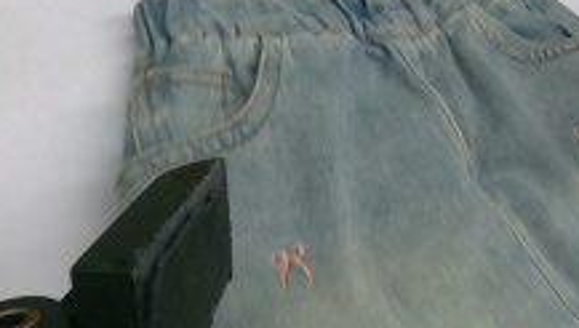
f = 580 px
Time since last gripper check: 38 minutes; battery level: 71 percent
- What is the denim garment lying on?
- A pale, whitish surface.
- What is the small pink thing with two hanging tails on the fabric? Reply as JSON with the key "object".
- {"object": "bow"}
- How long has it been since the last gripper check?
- It has been 38 minutes since the last gripper check.
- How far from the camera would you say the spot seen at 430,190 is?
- 24.9 centimetres
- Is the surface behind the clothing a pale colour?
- Yes, it is.
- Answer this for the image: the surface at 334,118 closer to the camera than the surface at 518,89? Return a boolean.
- True
